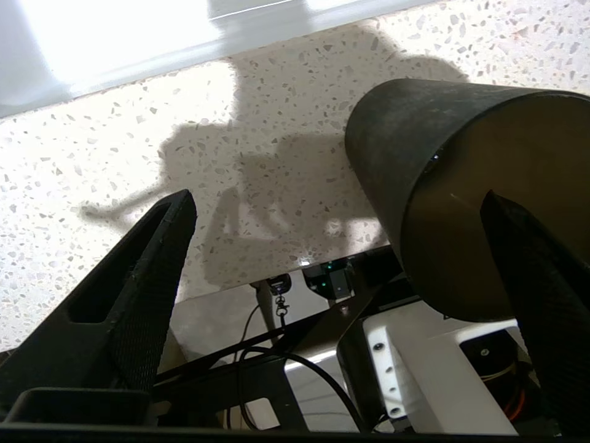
[INFO] camera-to-spot at (478,394) distance: 0.286m.
[INFO] camera-to-spot at (228,39) distance: 0.217m.
[INFO] camera depth of the spot at (300,197): 0.238m.
[INFO] extra depth of the spot at (542,82) over the spot at (581,341): 0.145m.
[INFO] camera-to-spot at (273,159) distance: 0.228m.
[INFO] the spot at (300,197) → the spot at (581,341) length: 0.175m.
